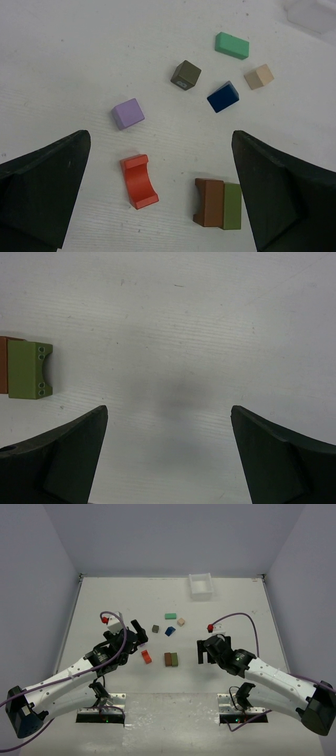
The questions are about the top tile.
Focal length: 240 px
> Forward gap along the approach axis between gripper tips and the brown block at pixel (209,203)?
32 millimeters
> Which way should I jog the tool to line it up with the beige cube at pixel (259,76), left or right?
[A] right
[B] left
A
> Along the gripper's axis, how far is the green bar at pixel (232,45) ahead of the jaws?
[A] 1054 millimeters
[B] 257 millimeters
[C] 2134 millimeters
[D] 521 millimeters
B
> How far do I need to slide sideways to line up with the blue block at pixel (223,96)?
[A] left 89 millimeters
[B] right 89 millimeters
B
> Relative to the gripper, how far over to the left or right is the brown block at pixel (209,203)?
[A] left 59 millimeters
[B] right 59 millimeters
B
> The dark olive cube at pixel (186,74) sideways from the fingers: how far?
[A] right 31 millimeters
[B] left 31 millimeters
A
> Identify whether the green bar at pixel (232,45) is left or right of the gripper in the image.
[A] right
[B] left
A
